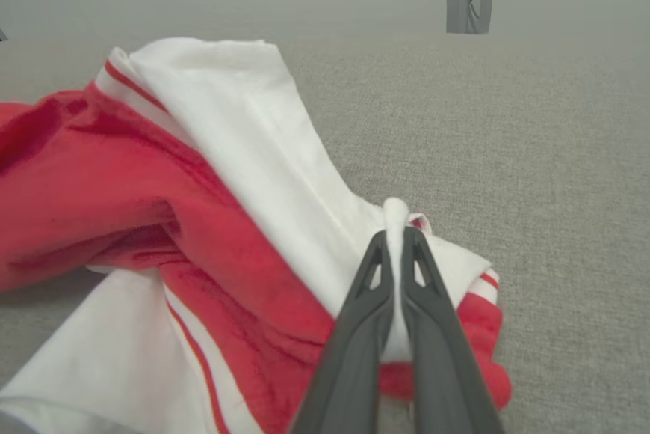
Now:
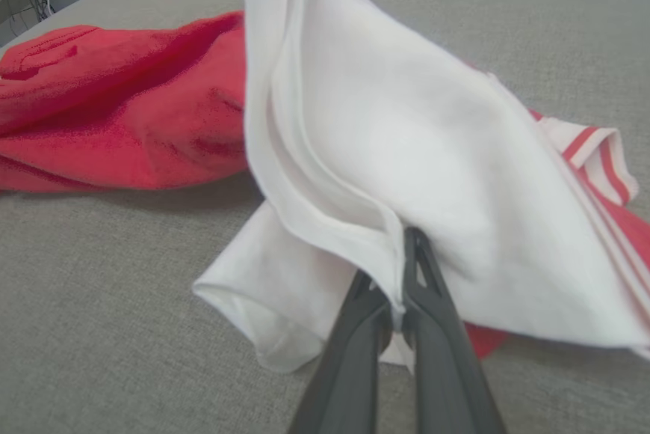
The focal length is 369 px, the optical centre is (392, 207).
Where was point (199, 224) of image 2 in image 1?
[34, 319]
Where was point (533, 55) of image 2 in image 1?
[377, 139]
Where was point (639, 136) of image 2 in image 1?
[449, 214]
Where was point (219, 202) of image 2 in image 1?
[58, 293]
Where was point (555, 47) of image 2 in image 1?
[395, 131]
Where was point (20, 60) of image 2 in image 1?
out of view
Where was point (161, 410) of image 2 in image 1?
out of view
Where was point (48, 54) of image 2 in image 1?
out of view
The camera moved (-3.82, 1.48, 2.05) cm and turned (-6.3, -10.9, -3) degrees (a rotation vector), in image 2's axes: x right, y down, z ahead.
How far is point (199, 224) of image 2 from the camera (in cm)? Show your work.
Same point in image 1: (34, 319)
Lens distortion: too large to triangulate
Depth ≈ 16.4 cm
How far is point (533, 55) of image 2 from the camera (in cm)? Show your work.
Same point in image 1: (377, 139)
Lens distortion: small
Corrected for the turn = (377, 139) rotated by (6.3, 10.9, 3) degrees = (453, 96)
Shift in x = 453 - 533 = -80 px
Pixels from centre = 453 - 392 = 61 px
Depth = (focal length · move right - pixels from centre · move ahead) / shift = (369 · (-3.82) - 61 · 2.05) / (-80) = (-1409.58 - 125.05) / (-80) = -1534.63 / (-80) = 19.2 cm
